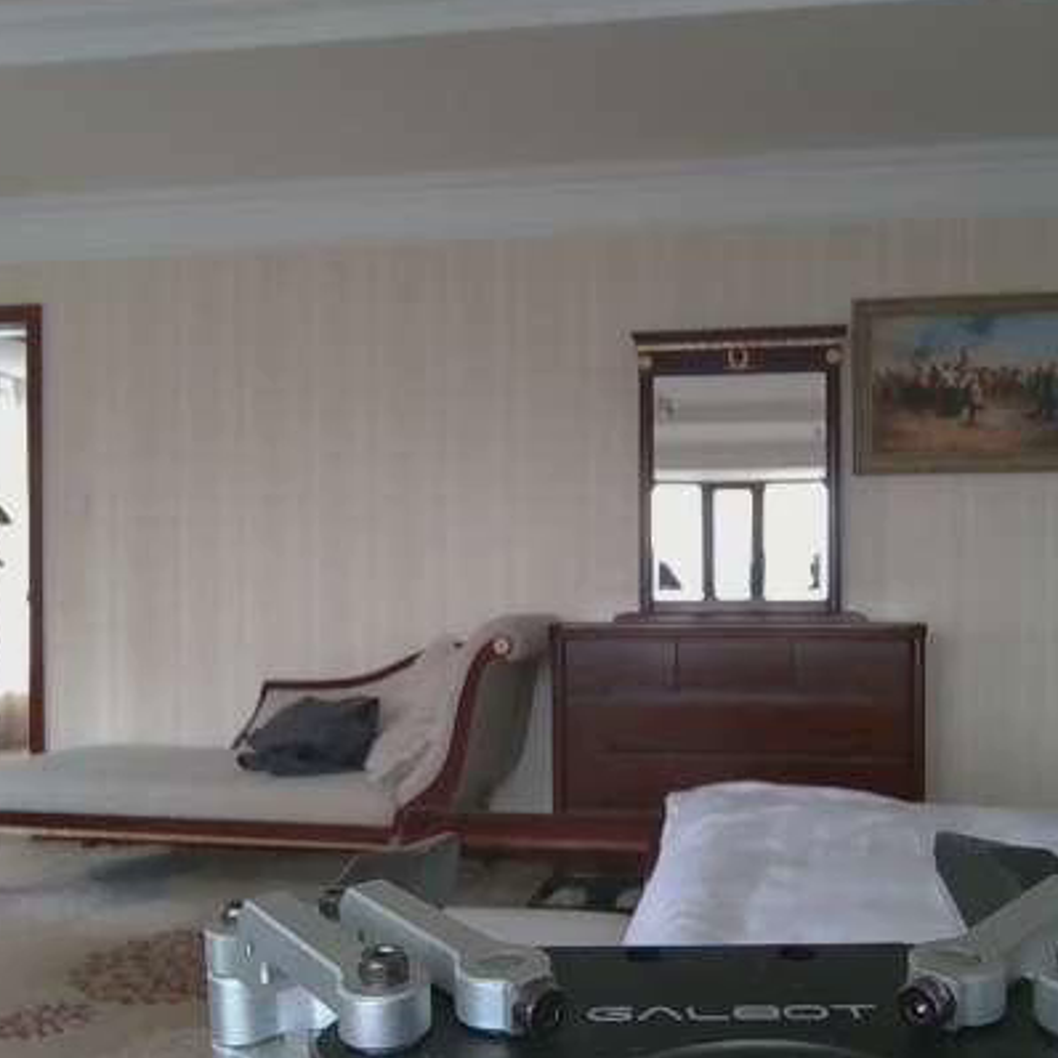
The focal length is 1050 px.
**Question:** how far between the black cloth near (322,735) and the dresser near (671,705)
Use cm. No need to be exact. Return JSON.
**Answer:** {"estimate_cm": 112}

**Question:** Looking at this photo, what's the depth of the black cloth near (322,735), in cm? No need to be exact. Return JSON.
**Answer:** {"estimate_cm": 335}

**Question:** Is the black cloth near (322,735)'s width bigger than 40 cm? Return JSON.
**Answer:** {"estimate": false}

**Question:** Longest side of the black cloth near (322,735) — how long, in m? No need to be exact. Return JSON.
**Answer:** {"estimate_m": 0.42}

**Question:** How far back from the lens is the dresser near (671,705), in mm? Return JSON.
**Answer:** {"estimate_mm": 3278}

